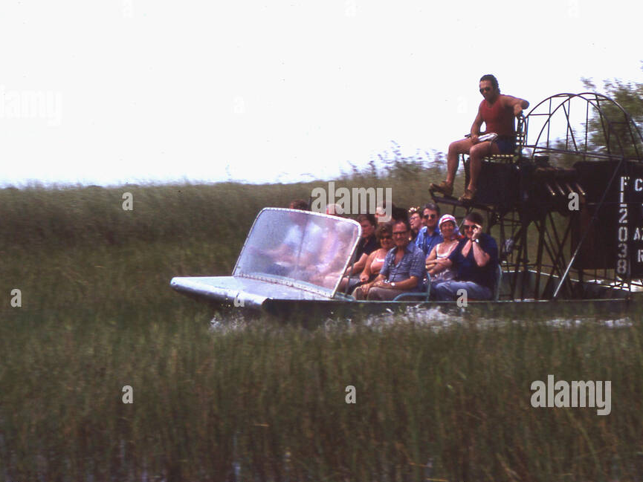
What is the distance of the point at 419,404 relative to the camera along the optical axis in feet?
23.2

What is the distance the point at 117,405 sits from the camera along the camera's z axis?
7.15m

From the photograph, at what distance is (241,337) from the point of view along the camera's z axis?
8522 mm

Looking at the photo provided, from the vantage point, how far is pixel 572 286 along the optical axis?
37.0ft

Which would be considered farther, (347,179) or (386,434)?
(347,179)

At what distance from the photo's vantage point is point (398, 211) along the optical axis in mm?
10218

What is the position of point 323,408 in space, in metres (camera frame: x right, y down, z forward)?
(0.01, 1.06, 7.03)

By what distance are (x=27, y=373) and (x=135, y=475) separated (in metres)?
2.14

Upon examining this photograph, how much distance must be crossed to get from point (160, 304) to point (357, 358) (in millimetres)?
5849

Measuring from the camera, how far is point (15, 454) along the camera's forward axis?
6.43 meters

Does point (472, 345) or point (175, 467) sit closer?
point (175, 467)

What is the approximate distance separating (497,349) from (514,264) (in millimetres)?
3541

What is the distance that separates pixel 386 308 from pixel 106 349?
7.33ft

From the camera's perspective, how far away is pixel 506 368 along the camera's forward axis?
7787mm

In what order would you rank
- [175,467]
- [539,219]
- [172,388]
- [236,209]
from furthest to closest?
[236,209]
[539,219]
[172,388]
[175,467]

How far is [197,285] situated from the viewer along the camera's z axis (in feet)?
32.4

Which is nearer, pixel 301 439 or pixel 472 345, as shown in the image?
pixel 301 439

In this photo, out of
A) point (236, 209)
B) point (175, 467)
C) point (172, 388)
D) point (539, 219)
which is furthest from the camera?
point (236, 209)

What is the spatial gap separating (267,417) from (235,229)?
14.0 m

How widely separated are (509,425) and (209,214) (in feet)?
49.7

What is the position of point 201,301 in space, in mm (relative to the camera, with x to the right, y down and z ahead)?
(-1039, 523, 9690)

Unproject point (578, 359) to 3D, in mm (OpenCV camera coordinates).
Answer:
(1882, 865, 8088)

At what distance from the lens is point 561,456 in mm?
6243
